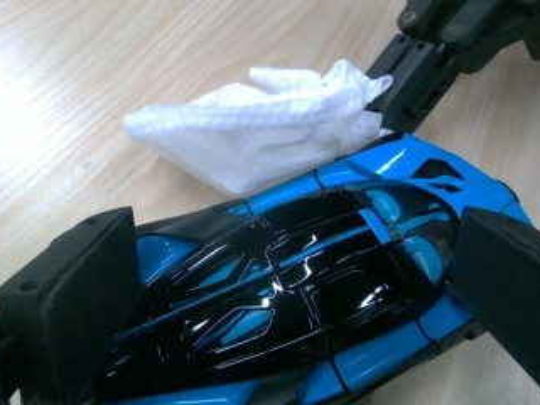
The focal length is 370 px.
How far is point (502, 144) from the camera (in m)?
0.158
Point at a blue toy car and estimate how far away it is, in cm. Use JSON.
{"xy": [296, 275], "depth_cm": 8.9}
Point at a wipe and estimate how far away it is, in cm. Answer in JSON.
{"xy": [250, 135], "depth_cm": 12.2}
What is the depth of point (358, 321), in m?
0.086
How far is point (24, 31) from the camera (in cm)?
21.2
